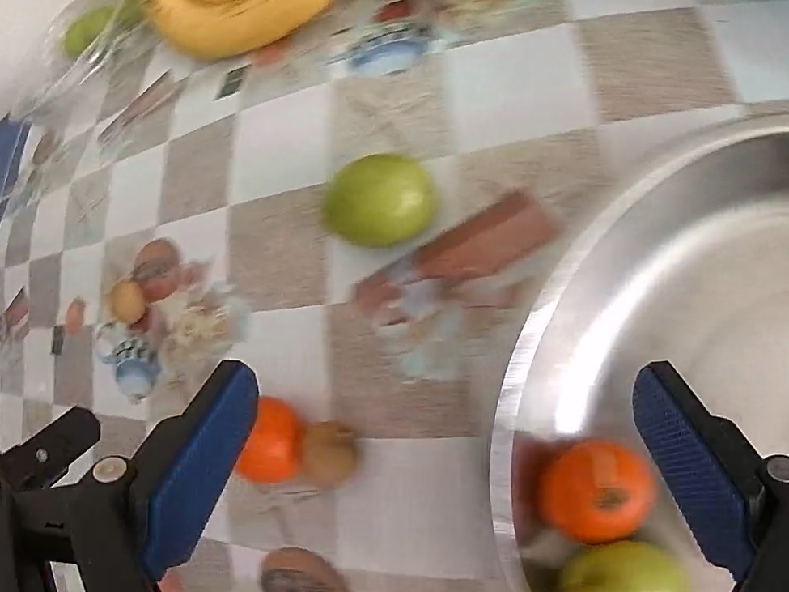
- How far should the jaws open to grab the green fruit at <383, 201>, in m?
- Around 0.05 m across.
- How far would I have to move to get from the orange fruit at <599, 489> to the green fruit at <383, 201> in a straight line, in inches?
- Looks like 5 in.
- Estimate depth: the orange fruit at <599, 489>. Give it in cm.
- Roughly 13 cm from the viewpoint.
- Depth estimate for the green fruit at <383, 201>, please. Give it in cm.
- The green fruit at <383, 201> sits about 19 cm away.
